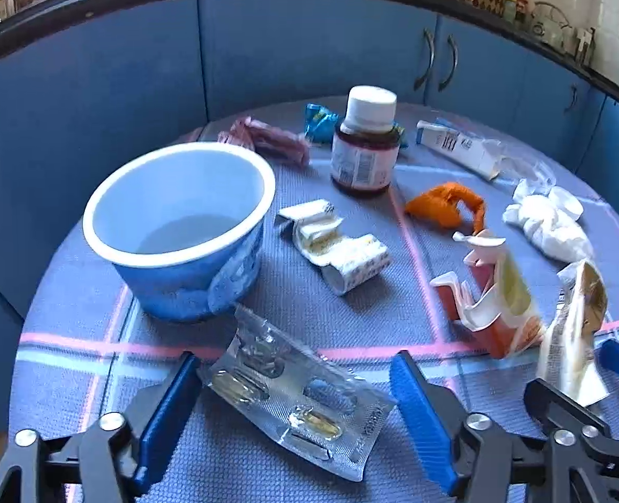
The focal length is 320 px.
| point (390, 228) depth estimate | 19.4 cm |
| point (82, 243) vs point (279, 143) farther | Point (279, 143) |
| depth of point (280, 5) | 28.9 cm |
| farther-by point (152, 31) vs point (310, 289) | 8.5 cm |
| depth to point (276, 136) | 22.6 cm |
